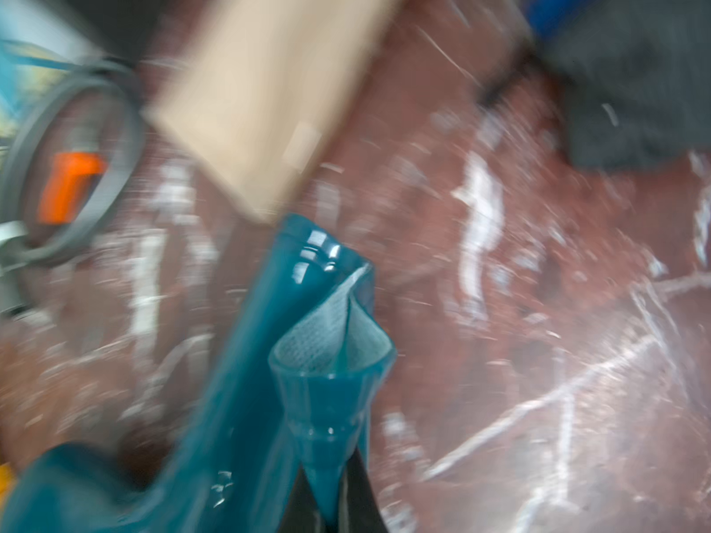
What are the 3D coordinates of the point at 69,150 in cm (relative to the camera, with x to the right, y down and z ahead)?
(-34.7, -13.2, 33.0)

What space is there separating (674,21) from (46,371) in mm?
528

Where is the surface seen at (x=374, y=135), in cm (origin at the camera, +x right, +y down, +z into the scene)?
(1.4, -9.8, 23.9)

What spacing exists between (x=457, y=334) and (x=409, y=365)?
37 millimetres

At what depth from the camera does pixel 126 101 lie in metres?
0.301

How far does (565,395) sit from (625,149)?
13.1 centimetres

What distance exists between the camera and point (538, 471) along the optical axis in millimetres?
182

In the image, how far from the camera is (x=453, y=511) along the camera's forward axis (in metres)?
0.187

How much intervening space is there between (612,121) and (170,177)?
1.118 feet

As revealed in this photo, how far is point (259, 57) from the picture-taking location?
246 millimetres

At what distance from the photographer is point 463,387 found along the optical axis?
0.646 feet

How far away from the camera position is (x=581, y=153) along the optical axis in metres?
0.188

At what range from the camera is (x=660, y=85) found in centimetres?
15.0

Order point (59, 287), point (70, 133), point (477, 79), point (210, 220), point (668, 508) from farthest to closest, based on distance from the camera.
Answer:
point (70, 133) → point (59, 287) → point (210, 220) → point (477, 79) → point (668, 508)

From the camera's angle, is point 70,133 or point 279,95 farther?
point 70,133

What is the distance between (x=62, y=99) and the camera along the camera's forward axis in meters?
0.336

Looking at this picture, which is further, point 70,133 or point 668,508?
point 70,133
